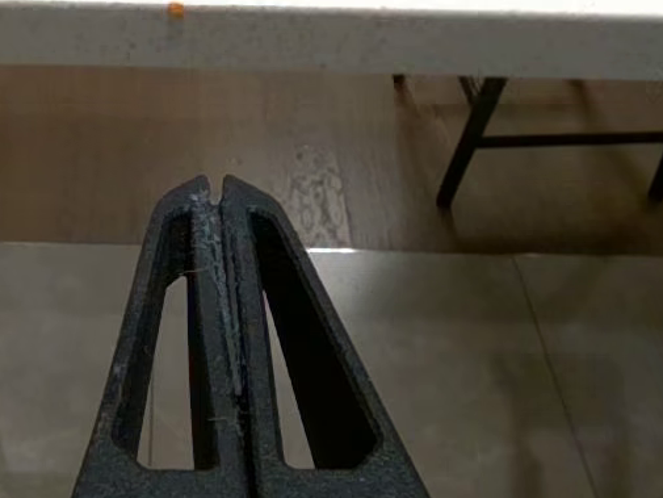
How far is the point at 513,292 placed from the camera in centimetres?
155.5

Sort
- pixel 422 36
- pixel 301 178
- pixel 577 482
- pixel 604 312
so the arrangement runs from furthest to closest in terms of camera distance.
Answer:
pixel 301 178 → pixel 604 312 → pixel 577 482 → pixel 422 36

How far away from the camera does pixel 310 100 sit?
6.210 feet

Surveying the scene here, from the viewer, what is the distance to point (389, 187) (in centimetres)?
173.3

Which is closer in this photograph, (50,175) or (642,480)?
(642,480)

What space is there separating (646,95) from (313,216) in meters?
0.851

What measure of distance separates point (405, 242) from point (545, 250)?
24.5 centimetres

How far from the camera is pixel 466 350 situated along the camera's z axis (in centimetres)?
145.3

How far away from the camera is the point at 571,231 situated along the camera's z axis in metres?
1.697

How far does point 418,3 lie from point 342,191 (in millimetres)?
1269

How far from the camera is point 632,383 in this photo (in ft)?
4.783

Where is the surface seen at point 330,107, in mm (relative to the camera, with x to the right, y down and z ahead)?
(-10, -304, 1886)

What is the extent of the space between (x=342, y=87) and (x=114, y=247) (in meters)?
0.697

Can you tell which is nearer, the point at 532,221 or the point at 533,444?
the point at 533,444

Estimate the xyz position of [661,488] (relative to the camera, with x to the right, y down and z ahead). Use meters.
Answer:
(0.452, 0.338, 1.332)

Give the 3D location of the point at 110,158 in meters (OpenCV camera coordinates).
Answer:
(-0.443, -0.183, 1.683)

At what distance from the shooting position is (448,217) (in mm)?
1688

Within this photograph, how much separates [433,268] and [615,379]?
328 millimetres

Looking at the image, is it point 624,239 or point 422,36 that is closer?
point 422,36

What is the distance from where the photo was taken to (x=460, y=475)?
1292 millimetres

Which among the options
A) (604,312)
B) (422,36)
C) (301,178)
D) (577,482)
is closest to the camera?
(422,36)

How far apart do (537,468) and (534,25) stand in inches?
38.74

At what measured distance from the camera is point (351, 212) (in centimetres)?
167.3
